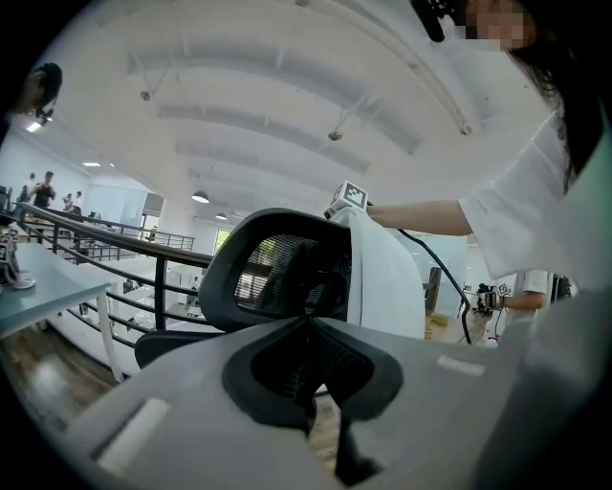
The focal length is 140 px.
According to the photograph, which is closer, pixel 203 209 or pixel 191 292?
pixel 191 292

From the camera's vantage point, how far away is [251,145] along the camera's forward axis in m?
3.08

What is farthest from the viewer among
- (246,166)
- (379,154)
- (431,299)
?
(246,166)

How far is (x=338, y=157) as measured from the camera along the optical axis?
3.19 m

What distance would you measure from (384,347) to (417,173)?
3.44 m

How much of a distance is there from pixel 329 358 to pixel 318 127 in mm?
3460

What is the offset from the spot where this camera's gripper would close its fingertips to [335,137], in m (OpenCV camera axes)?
(0.402, -1.685, 1.740)

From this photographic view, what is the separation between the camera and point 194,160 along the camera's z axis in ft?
10.91

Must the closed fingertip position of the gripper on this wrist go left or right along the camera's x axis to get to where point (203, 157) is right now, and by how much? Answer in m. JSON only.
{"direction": "left", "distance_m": 3.062}

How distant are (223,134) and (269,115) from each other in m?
1.32

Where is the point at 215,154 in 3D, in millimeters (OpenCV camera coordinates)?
(-2596, -2572, 3254)

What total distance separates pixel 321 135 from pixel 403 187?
2.05 m

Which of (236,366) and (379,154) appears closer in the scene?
(236,366)

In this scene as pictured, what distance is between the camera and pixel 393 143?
2334mm

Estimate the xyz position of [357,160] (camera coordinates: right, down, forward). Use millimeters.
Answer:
(1212, -2107, 3146)

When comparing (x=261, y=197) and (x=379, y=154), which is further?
(x=261, y=197)

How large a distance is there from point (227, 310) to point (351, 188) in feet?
1.03

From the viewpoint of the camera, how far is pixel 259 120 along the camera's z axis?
237.8 centimetres

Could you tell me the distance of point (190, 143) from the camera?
2.71 meters

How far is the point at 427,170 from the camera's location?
2.09 meters

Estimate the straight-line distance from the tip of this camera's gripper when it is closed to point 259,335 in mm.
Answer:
50

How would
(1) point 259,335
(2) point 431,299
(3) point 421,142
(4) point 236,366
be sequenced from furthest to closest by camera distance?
(3) point 421,142
(2) point 431,299
(1) point 259,335
(4) point 236,366

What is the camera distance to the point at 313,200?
5.37 metres

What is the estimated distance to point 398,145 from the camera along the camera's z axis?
2.34 metres

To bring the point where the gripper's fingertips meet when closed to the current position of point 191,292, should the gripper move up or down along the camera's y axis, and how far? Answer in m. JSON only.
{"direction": "down", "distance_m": 0.244}

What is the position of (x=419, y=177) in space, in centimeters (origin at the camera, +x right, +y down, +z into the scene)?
(218.2, -133.9, 225.6)

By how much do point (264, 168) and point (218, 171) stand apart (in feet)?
5.24
